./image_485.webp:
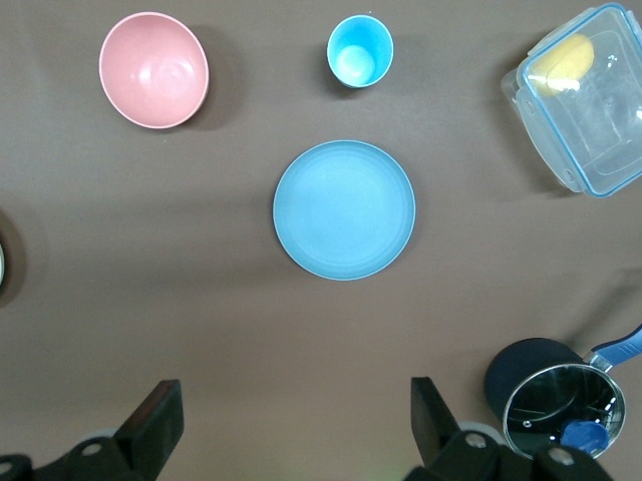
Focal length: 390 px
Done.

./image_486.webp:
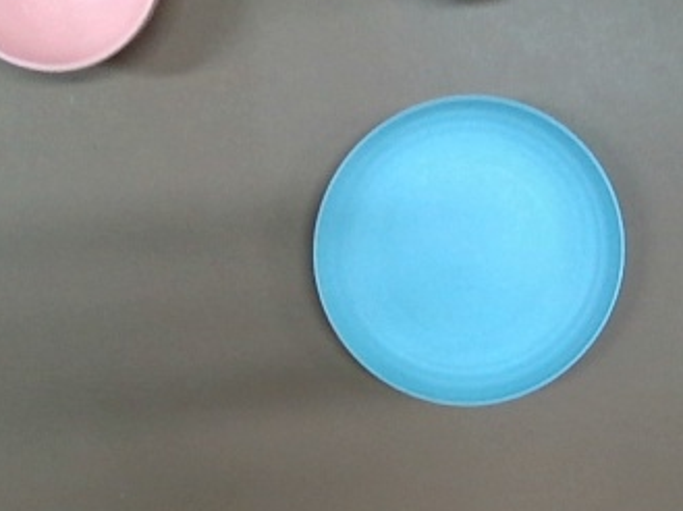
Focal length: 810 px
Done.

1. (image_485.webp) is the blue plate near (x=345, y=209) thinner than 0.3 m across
Yes.
